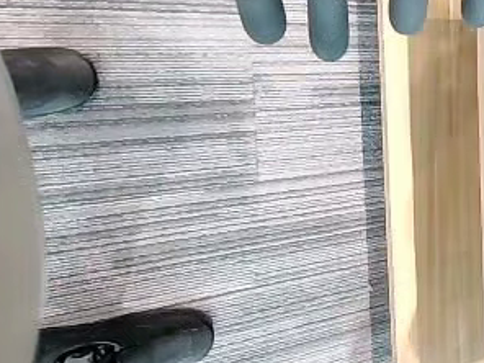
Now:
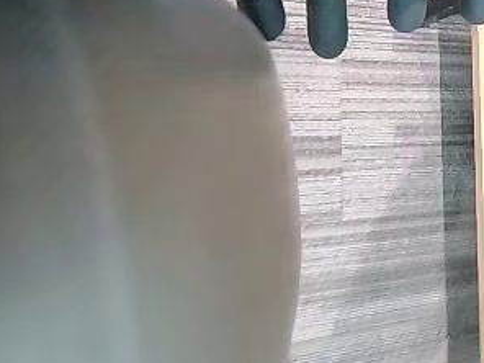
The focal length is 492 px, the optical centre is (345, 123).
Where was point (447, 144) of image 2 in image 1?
[366, 104]
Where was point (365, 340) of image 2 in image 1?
[286, 290]
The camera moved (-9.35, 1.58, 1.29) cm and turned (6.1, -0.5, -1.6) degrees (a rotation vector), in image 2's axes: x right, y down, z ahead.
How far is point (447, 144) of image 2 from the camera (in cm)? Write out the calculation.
Same point in image 1: (366, 104)
Lens distortion: small
With the camera's turn undone = (366, 104) rotated by (-6.1, 0.5, 1.6) degrees = (370, 157)
Parallax in x = 370 − 447 = -77 px
Pixels from centre = 370 − 345 = 25 px
Depth = (focal length × move right − pixels from centre × move ahead) ÷ parallax = (492 × (-9.35) − 25 × 1.29) ÷ (-77) = (-4600.2 − 32.25) ÷ (-77) = -4632.45 ÷ (-77) = 60.2 cm
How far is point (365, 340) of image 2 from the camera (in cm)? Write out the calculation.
Same point in image 1: (286, 290)
Lens distortion: small
With the camera's turn undone = (286, 290) rotated by (-6.1, 0.5, 1.6) degrees = (282, 349)
Parallax in x = 282 − 365 = -83 px
Pixels from centre = 282 − 345 = -63 px
Depth = (focal length × move right − pixels from centre × move ahead) ÷ parallax = (492 × (-9.35) − (-63) × 1.29) ÷ (-83) = (-4600.2 − (-81.27)) ÷ (-83) = -4518.93 ÷ (-83) = 54.4 cm
